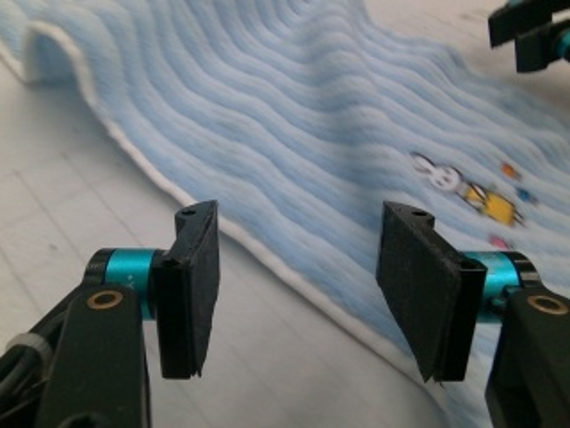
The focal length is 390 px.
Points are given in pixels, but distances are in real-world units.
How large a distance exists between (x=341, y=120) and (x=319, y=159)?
0.03 meters

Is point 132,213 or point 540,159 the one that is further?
point 540,159

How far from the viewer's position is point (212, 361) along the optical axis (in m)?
0.12

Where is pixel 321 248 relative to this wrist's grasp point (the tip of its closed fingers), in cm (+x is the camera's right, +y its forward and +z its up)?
(1.2, 4.4, -0.7)

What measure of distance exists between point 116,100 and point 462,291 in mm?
171

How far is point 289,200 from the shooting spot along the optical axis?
0.564 feet

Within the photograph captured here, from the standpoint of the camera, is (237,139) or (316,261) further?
(237,139)

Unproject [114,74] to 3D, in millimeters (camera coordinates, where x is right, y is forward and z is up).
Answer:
(-81, 180, 67)

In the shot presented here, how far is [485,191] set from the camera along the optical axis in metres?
0.20

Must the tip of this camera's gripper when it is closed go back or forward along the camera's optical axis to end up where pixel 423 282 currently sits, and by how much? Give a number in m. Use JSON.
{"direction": "back", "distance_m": 0.032}

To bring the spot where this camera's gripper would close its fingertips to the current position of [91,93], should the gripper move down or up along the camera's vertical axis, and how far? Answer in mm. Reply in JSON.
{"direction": "up", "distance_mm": 63}

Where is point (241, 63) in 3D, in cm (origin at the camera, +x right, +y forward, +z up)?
(-2.8, 24.0, 9.4)

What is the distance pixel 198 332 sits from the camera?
77mm

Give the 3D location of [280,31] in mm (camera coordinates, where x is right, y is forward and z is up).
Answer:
(-3, 267, 127)

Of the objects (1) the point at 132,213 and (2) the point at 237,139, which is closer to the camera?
(1) the point at 132,213

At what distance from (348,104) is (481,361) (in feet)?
0.47

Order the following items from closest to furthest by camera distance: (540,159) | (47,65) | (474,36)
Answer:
(47,65) < (540,159) < (474,36)

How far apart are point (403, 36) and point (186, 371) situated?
0.32 m

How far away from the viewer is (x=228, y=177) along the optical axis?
17.4 centimetres

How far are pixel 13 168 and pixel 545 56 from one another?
0.981 ft

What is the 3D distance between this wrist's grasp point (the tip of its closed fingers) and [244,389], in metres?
0.05

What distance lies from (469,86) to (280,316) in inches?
9.03

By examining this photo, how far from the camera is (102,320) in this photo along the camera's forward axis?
6.0cm

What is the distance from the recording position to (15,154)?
159 millimetres

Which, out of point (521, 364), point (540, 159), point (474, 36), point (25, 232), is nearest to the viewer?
point (521, 364)

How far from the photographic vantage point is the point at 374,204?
17.9 centimetres

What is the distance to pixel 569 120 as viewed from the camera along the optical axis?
272mm
